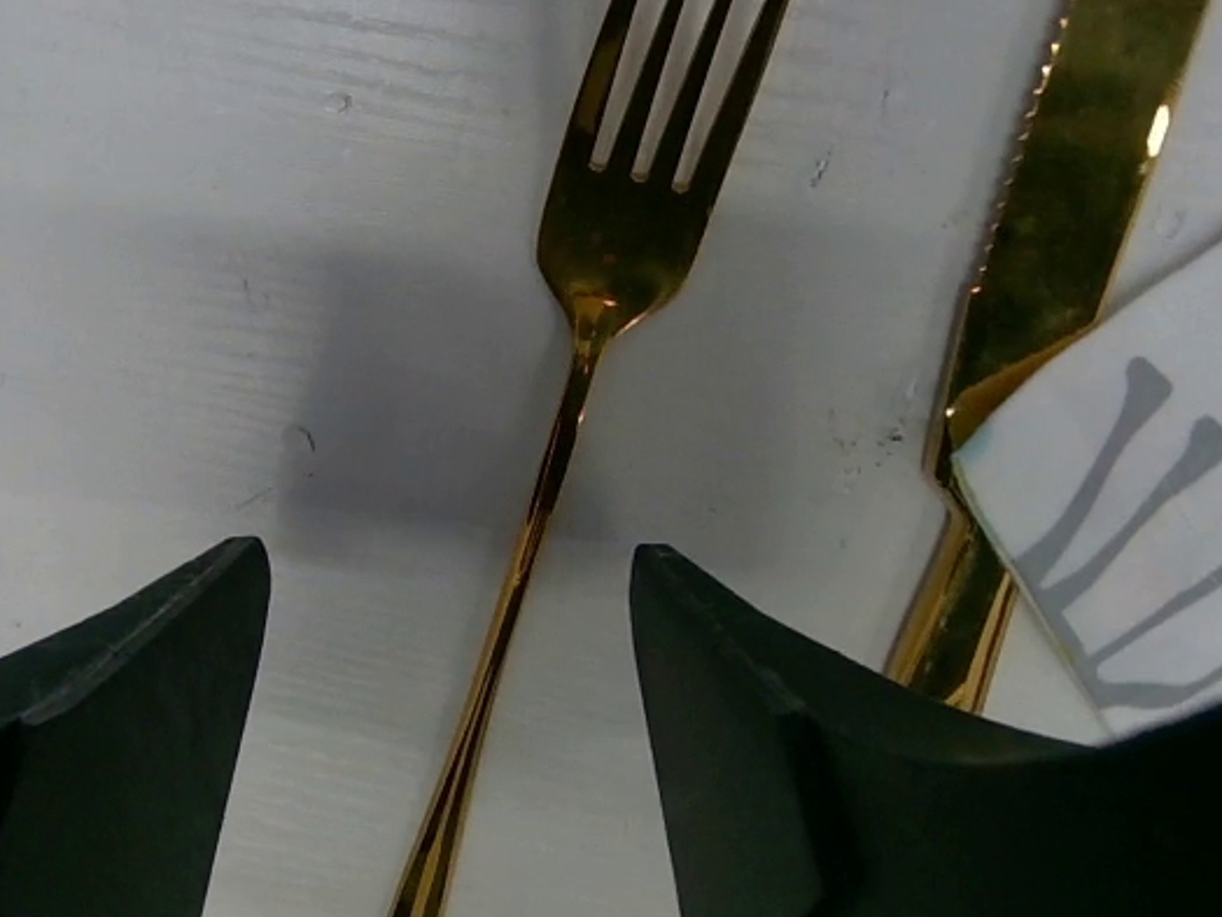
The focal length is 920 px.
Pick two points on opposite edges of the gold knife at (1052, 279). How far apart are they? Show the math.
Actual span ~ 1.9 cm
Endpoints: (982, 257), (1102, 295)
Span in pixels = sqrt((1102 - 982)**2 + (295 - 257)**2) = 126 px
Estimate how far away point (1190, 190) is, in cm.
12.5
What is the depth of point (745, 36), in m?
0.12
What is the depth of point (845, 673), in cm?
8.9
